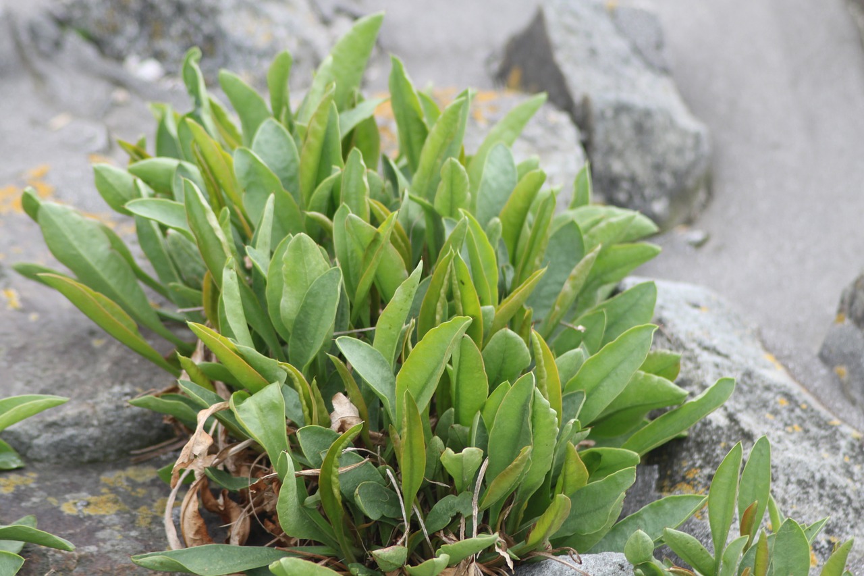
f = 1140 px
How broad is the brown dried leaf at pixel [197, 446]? 2.0 cm
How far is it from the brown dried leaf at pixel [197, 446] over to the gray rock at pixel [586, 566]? 27.4 cm
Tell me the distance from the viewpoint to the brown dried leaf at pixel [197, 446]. 77.0 cm
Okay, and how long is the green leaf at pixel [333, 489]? 8.0 cm
